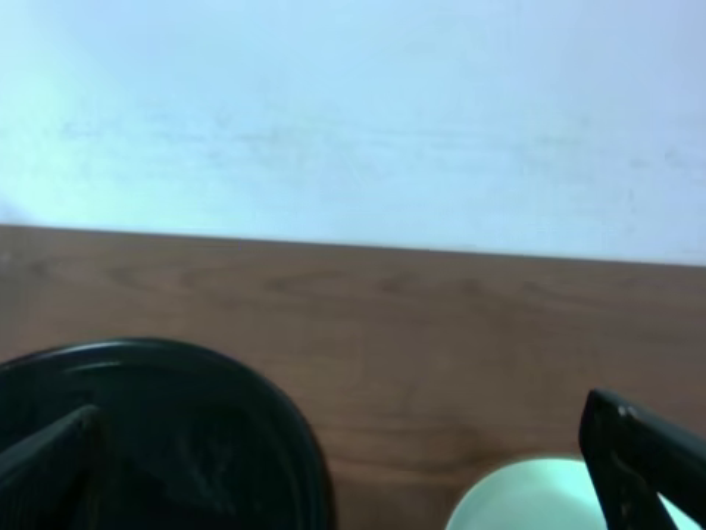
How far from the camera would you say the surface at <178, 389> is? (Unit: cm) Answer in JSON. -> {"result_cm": 41.0}
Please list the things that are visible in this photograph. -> The photograph shows a brown wood-grain surface, a pale bluish-white surface, a dark round dish-like object, a pale round object, and two black gripper fingers.
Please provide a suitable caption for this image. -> A robot gripper's view of a dark round object and a pale round object on a brown wood-grain surface.
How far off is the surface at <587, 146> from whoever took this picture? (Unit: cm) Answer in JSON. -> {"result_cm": 56.7}
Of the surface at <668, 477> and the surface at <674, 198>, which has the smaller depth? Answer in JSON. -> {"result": "surface at <668, 477>"}
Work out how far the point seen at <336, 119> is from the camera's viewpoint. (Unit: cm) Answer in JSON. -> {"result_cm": 55.6}
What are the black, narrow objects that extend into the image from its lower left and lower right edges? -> They appear to be the fingers of the gripper to which the camera is attached.
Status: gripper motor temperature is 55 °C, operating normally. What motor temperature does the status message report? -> The status message reports a gripper motor temperature of 55 °C.
